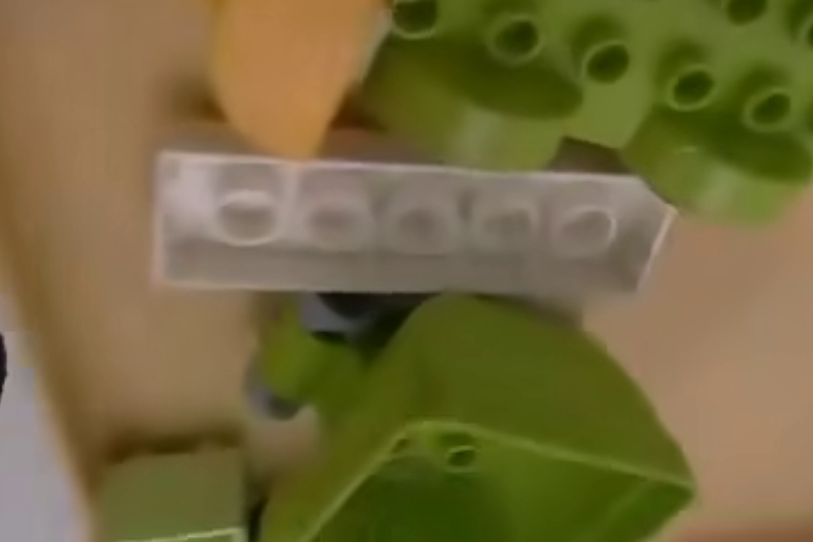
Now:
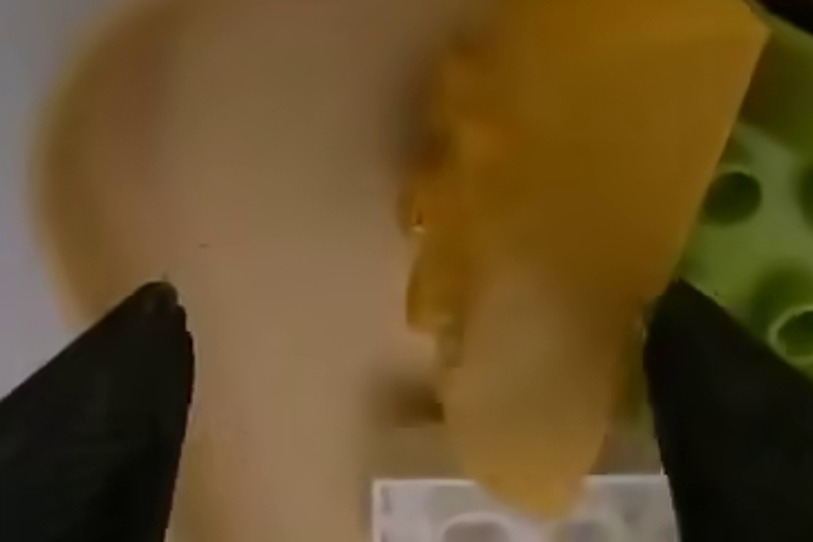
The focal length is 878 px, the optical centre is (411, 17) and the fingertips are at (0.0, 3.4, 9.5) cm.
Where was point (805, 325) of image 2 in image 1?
[516, 32]
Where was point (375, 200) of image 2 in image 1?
out of view
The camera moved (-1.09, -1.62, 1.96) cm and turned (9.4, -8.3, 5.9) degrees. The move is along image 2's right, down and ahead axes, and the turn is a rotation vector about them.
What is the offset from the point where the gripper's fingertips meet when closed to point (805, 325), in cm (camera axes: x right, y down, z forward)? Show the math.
Same point in image 1: (516, 32)
Lens distortion: small
Corrected for the turn = (516, 32) rotated by (-9.4, 8.3, -5.9) degrees = (660, 162)
Parallax in y = 162 - 325 = -163 px
Pixels from centre = 162 - 17 = 145 px
Depth = (focal length * move down - pixels from centre * move ahead) / parallax = (878 * (-1.62) - 145 * 1.96) / (-163) = (-1422.36 - 284.2) / (-163) = -1706.56 / (-163) = 10.5 cm
Right of the camera = (x - centre x) * depth / focal length = (805 - 411) * 10.5 / 878 = 4.7 cm
Down from the camera = (y - centre y) * depth / focal length = (325 - 17) * 10.5 / 878 = 3.7 cm
From the fingertips = (right, down, depth) - fingertips = (4.7, 3.7, 10.5) - (0.0, 3.4, 9.5) = (4.7, 0.3, 1.0) cm
Would closing now pinch that exact spot? maybe
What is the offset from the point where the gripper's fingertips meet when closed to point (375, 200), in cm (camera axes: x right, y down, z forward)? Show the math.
Same point in image 1: out of view, so can't triangulate
Depth by eye: about 12.3 cm
Right of the camera = (x - centre x) * depth / focal length = (375 - 411) * 12.3 / 878 = -0.5 cm
Down from the camera = (y - centre y) * depth / focal length = (200 - 17) * 12.3 / 878 = 2.6 cm
From the fingertips = (right, down, depth) - fingertips = (-0.5, 2.6, 12.3) - (0.0, 3.4, 9.5) = (-0.5, -0.8, 2.8) cm
Would closing now pinch that exact spot? no
